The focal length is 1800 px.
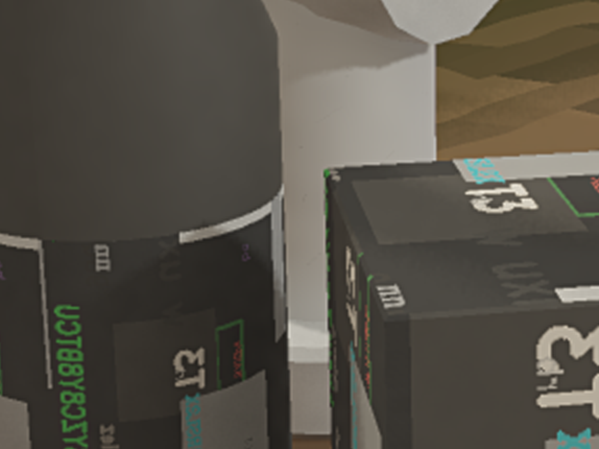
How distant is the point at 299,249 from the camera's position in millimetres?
653

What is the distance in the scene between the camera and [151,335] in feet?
1.32

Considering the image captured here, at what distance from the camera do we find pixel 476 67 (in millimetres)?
1177

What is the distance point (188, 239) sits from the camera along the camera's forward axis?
1.308ft
